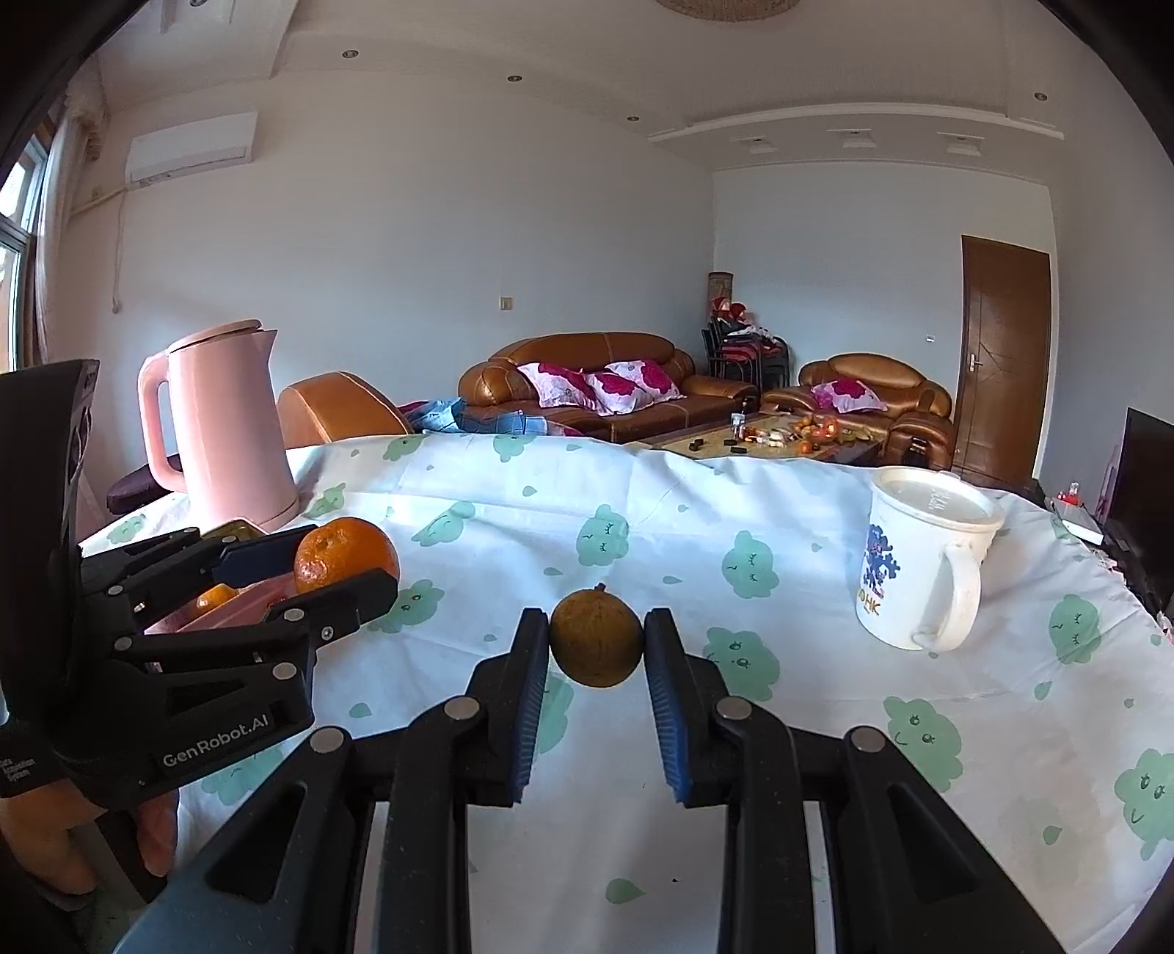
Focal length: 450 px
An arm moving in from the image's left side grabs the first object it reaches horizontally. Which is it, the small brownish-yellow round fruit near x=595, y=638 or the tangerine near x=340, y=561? the tangerine
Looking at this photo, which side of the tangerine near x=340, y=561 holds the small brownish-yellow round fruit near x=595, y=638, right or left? right
